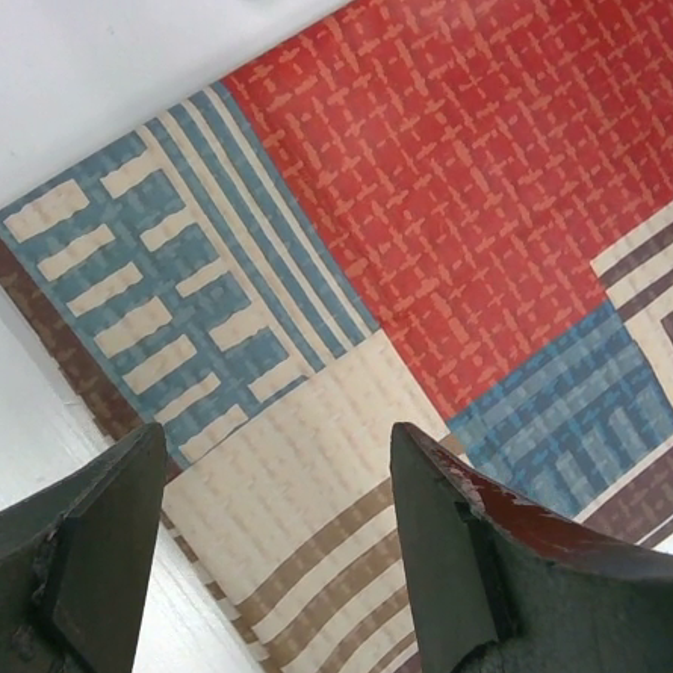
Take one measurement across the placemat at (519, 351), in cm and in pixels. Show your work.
Actual size ≈ 29.5 cm
Edge pixels: (300, 34), (651, 542)
Size in the image = √((651 - 300)² + (542 - 34)²) = 617 px
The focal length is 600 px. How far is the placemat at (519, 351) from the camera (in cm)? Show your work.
Depth = focal length · actual size / size in the image = 600 · 29.5 / 617 = 28.7 cm
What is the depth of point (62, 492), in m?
0.102
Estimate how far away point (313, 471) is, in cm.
26.4
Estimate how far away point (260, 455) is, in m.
0.258
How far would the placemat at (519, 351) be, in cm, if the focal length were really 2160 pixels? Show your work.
Depth = focal length · actual size / size in the image = 2160 · 29.5 / 617 = 103.3 cm
